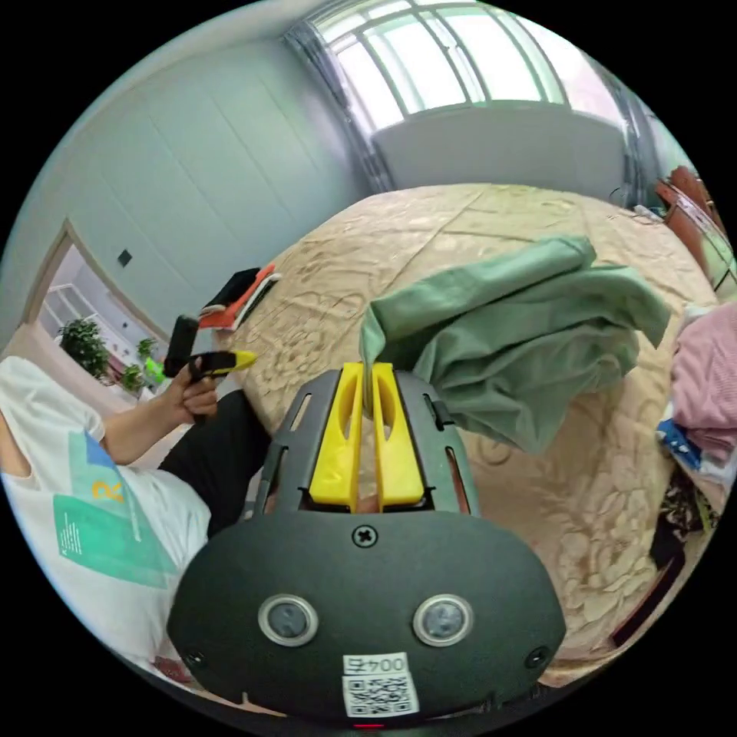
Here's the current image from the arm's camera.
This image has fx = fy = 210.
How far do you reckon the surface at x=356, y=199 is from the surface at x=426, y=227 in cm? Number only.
187.6
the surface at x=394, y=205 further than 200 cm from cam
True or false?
False.
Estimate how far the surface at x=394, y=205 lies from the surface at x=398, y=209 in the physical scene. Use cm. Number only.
16.3
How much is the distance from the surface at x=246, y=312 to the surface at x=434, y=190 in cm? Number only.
135.7
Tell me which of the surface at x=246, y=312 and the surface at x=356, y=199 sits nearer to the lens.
surface at x=246, y=312
